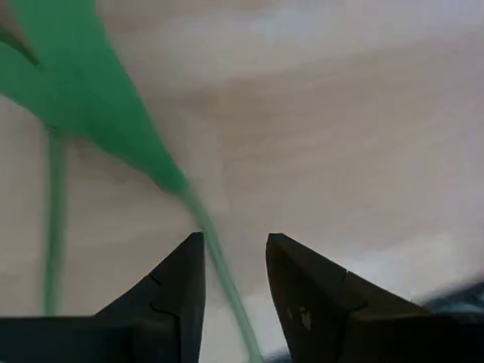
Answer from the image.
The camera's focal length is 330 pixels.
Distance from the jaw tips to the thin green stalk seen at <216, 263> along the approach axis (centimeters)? 2.4cm
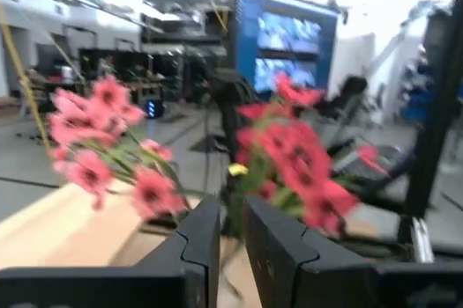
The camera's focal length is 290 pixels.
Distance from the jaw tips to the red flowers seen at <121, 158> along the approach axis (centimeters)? 14.2cm
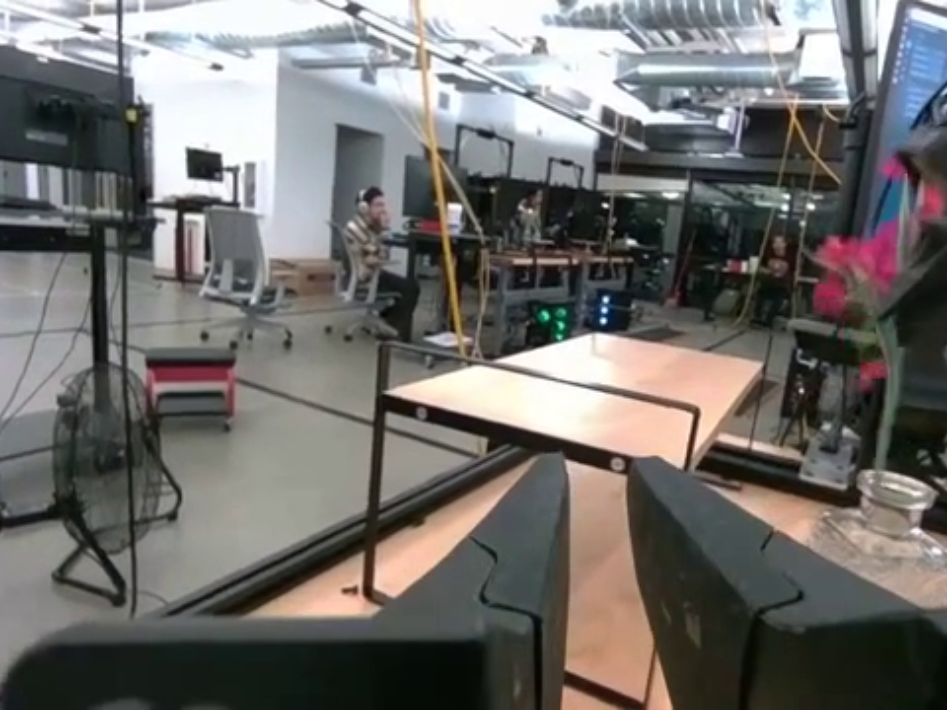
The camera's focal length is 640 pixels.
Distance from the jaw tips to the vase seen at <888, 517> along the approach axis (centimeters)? 24.3cm
